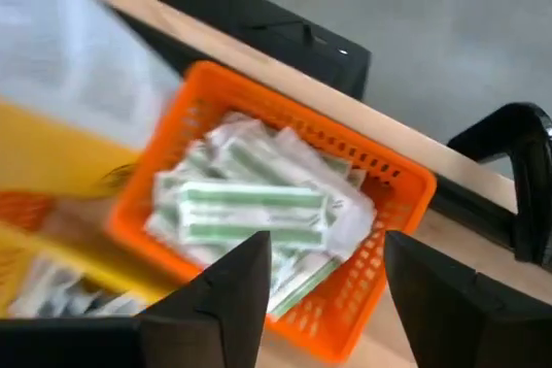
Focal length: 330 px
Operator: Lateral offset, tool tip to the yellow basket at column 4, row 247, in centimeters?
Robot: About 19.6 cm to the left, I think.
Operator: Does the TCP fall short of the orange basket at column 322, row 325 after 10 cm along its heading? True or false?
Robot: false
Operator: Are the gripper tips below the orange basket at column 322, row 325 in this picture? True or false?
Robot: False.
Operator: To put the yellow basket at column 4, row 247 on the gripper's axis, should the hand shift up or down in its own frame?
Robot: For pointing at the yellow basket at column 4, row 247, the required vertical shift in the end effector's frame is down.
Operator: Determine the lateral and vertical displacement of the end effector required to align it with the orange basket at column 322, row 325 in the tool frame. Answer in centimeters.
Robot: It's 0.3 cm to the right and 8.6 cm down in the gripper's frame.
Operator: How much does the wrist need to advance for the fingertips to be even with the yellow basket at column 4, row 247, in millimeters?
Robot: About 84 mm.
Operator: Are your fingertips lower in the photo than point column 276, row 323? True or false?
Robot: False.
